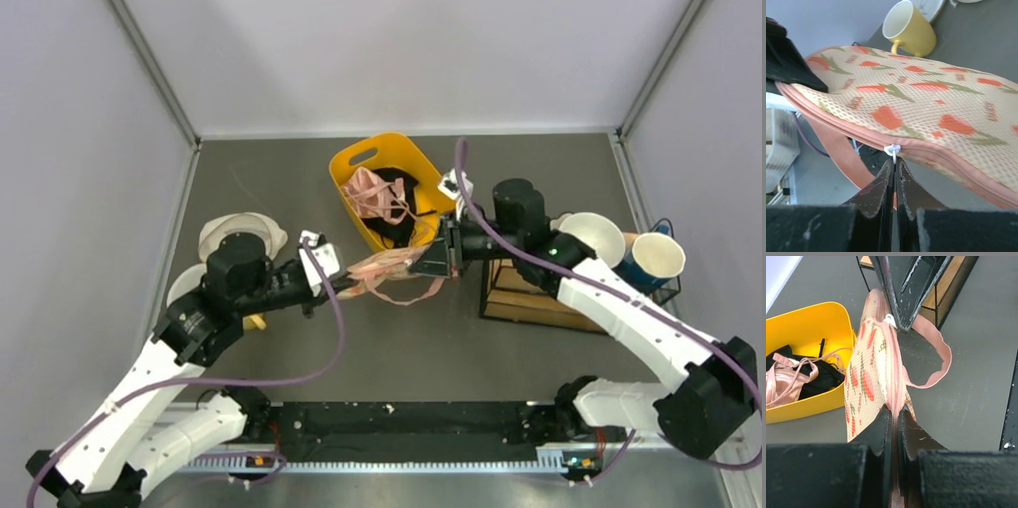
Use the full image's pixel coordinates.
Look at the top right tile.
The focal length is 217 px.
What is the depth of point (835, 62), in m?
0.22
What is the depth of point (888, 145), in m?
0.15
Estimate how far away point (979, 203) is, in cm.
34.9
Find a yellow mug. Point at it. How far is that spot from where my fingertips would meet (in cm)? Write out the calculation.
Where the fingertips would meet: pixel (896, 164), depth ~ 14.9 cm
Yellow mug: pixel (910, 30), depth ~ 41.6 cm
Ahead = object depth - fingertip depth = 41.6 - 14.9 = 26.7 cm
Right of the fingertips ~ 2.1 cm
Down from the fingertips ~ -22.0 cm
Distance = sqrt(ahead**2 + right**2 + down**2) = sqrt(26.7**2 + 2.1**2 + (-22.0)**2) = 34.7 cm
